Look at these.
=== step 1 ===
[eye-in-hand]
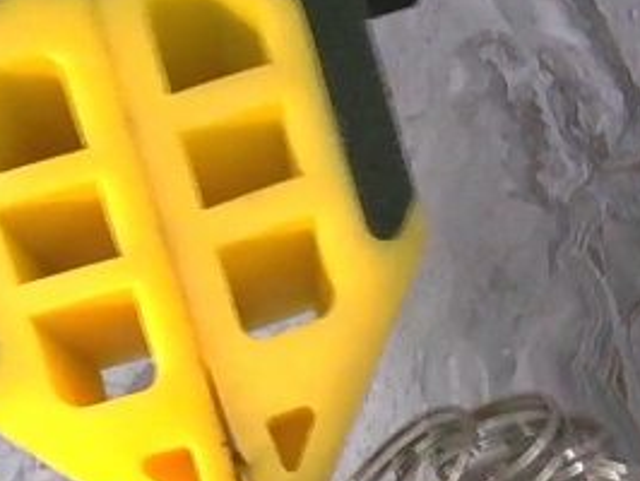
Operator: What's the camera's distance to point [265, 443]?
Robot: Approximately 3.7 in.
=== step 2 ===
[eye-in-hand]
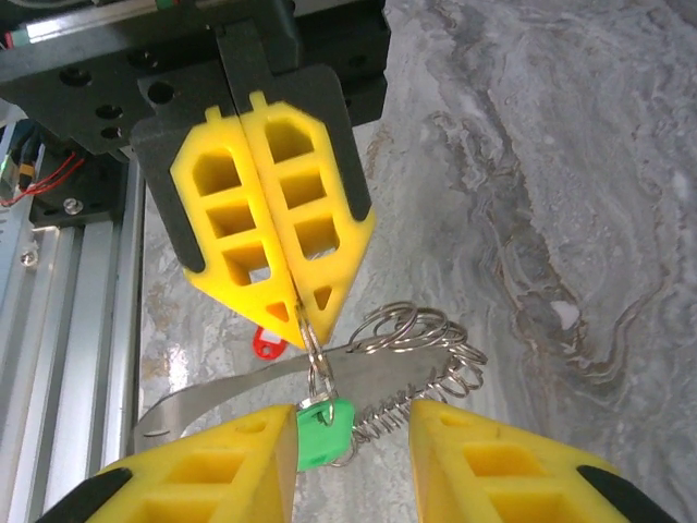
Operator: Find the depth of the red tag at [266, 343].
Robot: It's 11.1 in away.
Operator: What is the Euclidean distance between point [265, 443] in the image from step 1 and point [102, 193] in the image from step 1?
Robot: About 1.2 in, straight-line.
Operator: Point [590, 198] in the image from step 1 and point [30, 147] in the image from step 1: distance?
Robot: It comes to 12.1 in.
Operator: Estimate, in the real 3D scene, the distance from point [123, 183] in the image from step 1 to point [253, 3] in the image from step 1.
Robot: Roughly 0.9 in in a straight line.
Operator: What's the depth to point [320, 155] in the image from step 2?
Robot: The depth is 4.1 in.
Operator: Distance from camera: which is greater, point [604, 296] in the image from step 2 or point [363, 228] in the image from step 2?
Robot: Looks like point [604, 296] in the image from step 2.
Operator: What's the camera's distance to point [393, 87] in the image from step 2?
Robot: Maybe 17.1 in.
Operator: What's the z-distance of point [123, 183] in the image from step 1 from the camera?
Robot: Maybe 3.6 in.
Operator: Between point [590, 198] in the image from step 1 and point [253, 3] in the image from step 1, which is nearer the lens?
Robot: Point [253, 3] in the image from step 1 sits closer.
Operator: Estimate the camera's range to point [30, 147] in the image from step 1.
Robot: 4.0 in.
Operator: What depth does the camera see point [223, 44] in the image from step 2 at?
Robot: Roughly 3.9 in from the viewpoint.
